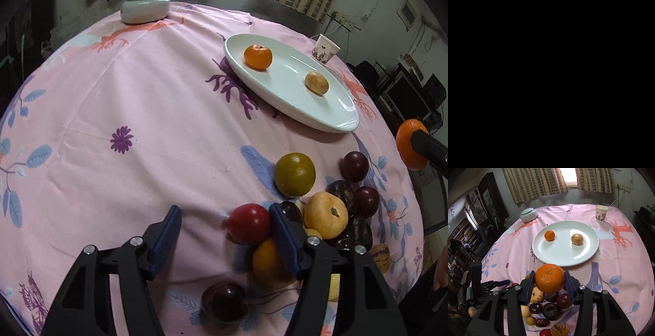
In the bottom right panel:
Measured across, the tan round fruit at 576,239 comes to 46 mm.
Looking through the camera, the tan round fruit at 576,239 is about 268 mm away.
Comparing the paper cup at 601,213 and the white plate at 590,250, the more distant object is the paper cup.
